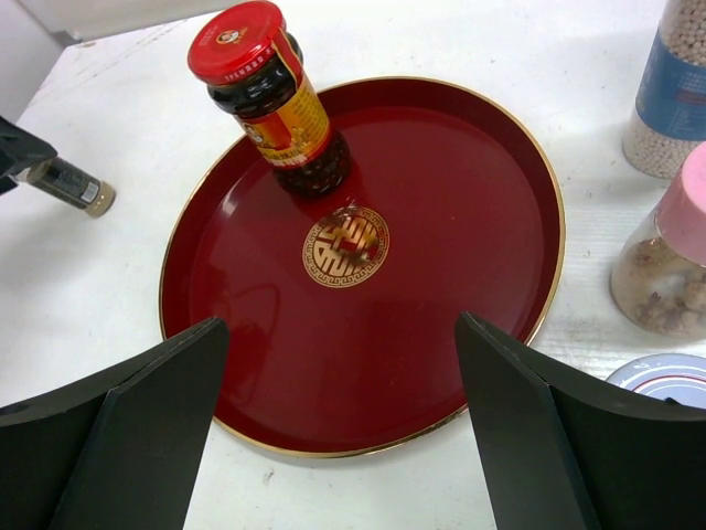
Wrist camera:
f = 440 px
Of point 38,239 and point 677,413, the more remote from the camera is point 38,239.
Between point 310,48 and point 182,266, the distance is 27.4 cm.
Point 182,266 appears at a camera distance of 36.5 cm.
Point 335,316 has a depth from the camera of 30.9 cm.
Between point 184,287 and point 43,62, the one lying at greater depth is point 43,62.
